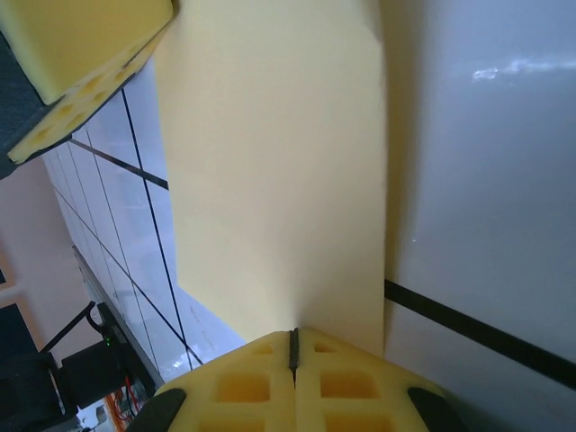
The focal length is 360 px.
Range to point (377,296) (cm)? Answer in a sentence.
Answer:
It's about 6.9 cm away.
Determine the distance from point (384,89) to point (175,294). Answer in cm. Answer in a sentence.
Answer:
That's roughly 16.2 cm.
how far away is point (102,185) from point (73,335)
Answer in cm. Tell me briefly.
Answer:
58.5 cm or so.
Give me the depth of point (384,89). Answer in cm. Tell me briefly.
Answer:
Roughly 5.3 cm.
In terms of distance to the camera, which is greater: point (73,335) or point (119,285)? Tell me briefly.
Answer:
point (73,335)
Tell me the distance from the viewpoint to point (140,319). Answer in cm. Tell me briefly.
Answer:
29.9 cm.
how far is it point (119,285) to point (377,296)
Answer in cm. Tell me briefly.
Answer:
32.8 cm or so.
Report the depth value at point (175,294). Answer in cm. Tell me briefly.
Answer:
Roughly 18.5 cm.
